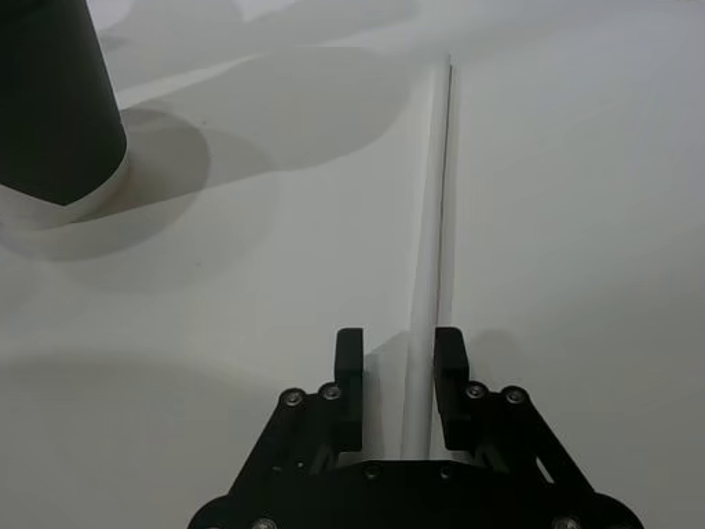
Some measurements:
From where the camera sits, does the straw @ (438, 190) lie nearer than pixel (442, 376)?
Nope
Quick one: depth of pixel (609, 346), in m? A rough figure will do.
0.18
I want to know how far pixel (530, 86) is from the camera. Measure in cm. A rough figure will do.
27
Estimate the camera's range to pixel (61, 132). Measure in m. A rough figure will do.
0.19
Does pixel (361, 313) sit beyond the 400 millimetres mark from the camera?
Nope
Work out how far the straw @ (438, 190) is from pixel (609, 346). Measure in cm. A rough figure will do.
9
